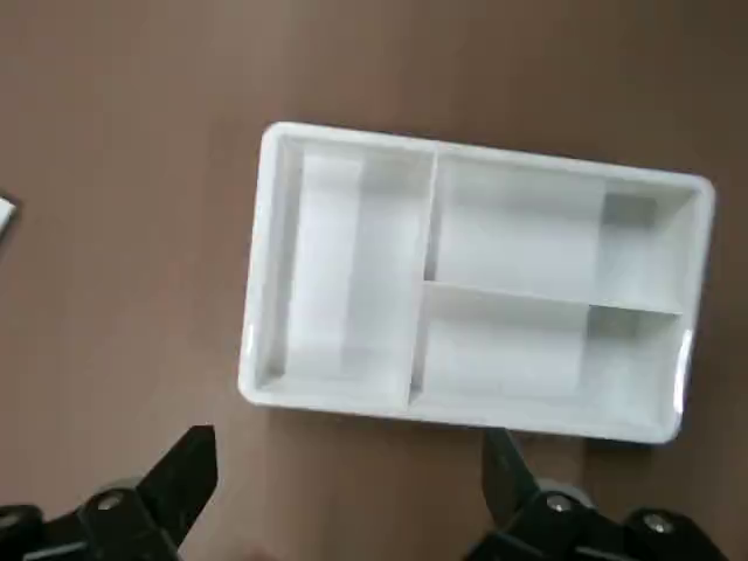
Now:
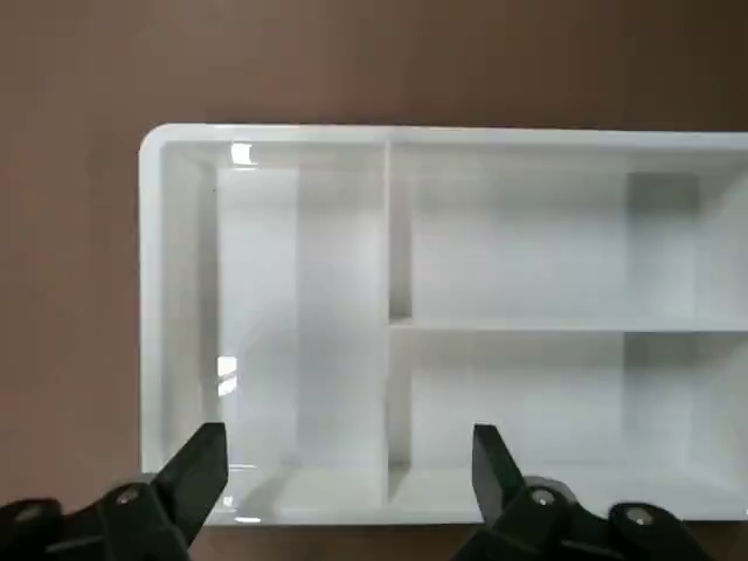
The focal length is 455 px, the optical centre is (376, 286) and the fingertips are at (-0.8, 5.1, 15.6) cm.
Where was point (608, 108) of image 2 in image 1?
[598, 143]
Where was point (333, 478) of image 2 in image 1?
[365, 389]
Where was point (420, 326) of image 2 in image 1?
[444, 285]
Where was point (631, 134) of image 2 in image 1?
[609, 167]
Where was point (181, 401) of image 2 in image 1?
[267, 329]
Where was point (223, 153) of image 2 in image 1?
[309, 144]
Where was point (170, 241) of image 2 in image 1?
[273, 205]
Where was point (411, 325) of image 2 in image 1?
[439, 283]
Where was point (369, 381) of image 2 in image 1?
[401, 322]
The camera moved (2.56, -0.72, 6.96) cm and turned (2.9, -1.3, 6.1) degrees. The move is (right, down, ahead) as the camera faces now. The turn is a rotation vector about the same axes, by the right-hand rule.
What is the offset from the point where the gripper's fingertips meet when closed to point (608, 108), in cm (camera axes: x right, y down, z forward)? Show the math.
Same point in image 1: (598, 143)
Lens distortion: small
With the camera's turn undone = (598, 143) rotated by (-2.9, 1.3, -6.1) degrees = (592, 143)
Parallax in y = 143 - 108 = 35 px
Pixels from centre = 143 - 286 = -143 px
Depth = (focal length × move down - pixels from centre × move ahead) / parallax = (455 × (-0.72) - (-143) × 6.96) / 35 = (-327.6 - (-995.28)) / 35 = 667.68 / 35 = 19.1 cm
Right of the camera ≈ 9.9 cm
Down from the camera ≈ -7.6 cm
From the fingertips = (right, down, depth) - fingertips = (9.9, -7.6, 19.1) - (-0.8, 5.1, 15.6) = (10.7, -12.7, 3.5) cm
Between the fingers? no
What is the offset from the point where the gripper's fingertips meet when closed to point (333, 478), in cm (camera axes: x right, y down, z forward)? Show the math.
Same point in image 1: (365, 389)
Lens distortion: small
With the camera's turn undone = (365, 389) rotated by (-2.9, 1.3, -6.1) degrees = (388, 414)
Parallax in y = 414 - 478 = -64 px
Pixels from centre = 414 - 286 = 128 px
Depth = (focal length × move down - pixels from centre × move ahead) / parallax = (455 × (-0.72) - 128 × 6.96) / (-64) = (-327.6 - 890.88) / (-64) = -1218.48 / (-64) = 19.0 cm
Right of the camera = (x - centre x) × depth / focal length = (333 - 376) × 19.0 / 455 = -1.8 cm
Down from the camera = (y - centre y) × depth / focal length = (478 - 286) × 19.0 / 455 = 8.0 cm
From the fingertips = (right, down, depth) - fingertips = (-1.8, 8.0, 19.0) - (-0.8, 5.1, 15.6) = (-1.0, 2.9, 3.4) cm
Between the fingers? no
